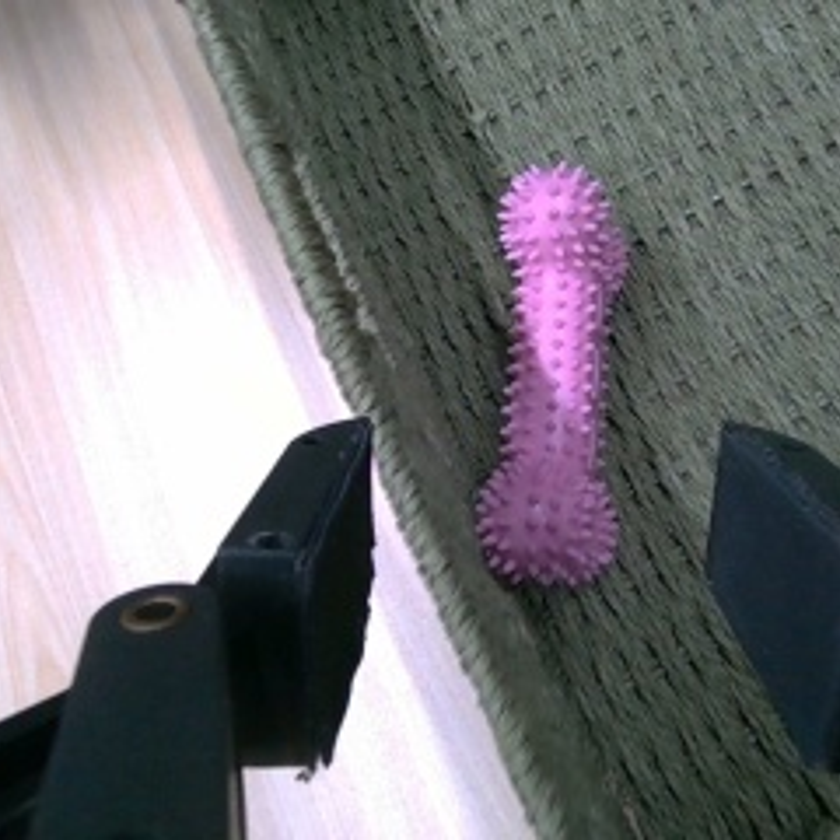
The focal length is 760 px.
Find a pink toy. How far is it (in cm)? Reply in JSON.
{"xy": [554, 411], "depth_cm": 21.1}
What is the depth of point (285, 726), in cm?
7.3
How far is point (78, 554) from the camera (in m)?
0.287
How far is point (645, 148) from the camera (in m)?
0.270
